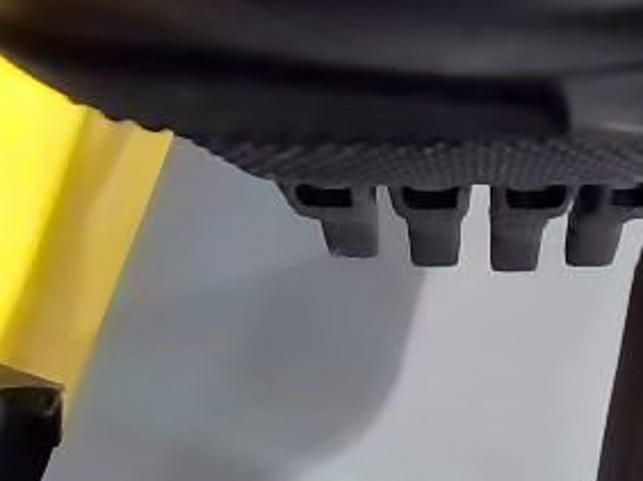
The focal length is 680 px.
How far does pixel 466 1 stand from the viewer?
4.8 cm

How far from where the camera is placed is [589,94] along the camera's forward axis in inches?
2.08

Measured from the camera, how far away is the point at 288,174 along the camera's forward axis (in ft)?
0.283

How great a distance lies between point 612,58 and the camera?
49 millimetres

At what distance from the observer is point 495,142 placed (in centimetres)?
6.3

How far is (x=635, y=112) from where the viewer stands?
5.4 cm
